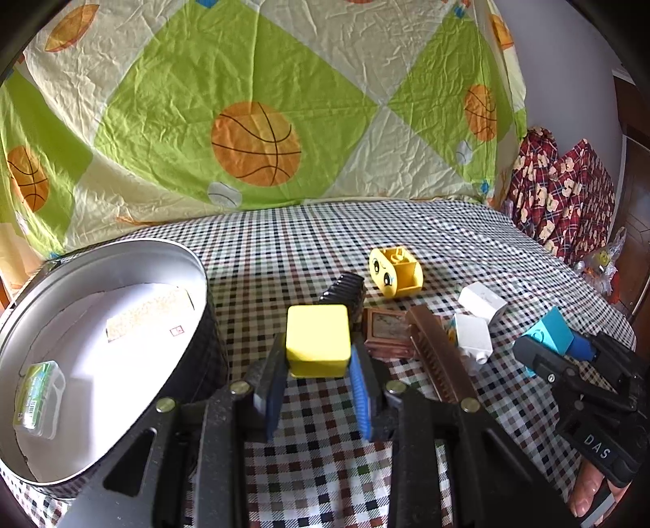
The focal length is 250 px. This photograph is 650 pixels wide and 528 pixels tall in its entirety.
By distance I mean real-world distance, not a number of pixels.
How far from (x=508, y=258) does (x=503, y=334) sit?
8.43 inches

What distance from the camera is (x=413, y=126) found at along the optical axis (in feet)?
1.38

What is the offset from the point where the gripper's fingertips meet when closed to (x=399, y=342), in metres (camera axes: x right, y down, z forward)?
(0.064, 0.015, 0.049)

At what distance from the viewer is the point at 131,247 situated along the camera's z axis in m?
0.22

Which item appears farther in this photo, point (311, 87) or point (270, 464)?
point (311, 87)

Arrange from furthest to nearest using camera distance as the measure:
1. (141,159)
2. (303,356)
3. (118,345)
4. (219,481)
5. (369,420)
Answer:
(141,159), (118,345), (303,356), (369,420), (219,481)

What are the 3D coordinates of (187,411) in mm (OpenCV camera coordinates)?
(-44, 46, 68)

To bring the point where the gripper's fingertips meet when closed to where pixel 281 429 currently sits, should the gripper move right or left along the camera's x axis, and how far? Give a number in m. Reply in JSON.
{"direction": "left", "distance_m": 0.023}

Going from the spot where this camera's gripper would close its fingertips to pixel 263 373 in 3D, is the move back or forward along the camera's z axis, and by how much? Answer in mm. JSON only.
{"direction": "back", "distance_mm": 43}

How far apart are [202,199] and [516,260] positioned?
57.9cm

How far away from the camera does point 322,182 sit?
1.486ft

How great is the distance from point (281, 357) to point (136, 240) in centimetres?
22.5

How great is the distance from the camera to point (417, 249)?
1.101ft

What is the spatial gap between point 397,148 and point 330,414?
489 mm

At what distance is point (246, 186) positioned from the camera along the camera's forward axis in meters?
0.42

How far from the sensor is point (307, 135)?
1.266ft

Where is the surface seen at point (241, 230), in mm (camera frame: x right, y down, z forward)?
(-124, -76, 384)

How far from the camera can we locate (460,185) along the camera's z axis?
1.717 ft

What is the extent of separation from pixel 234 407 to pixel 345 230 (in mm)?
349

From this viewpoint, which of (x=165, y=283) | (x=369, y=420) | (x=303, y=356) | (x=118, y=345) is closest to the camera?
(x=369, y=420)

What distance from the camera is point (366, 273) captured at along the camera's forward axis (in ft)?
0.95

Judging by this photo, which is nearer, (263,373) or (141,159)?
(263,373)

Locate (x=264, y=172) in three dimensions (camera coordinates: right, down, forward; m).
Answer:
(-0.094, -0.187, 0.404)

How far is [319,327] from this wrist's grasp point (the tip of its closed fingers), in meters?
0.02

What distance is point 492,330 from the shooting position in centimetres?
20.5

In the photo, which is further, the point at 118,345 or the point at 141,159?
the point at 141,159

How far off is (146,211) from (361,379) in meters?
0.48
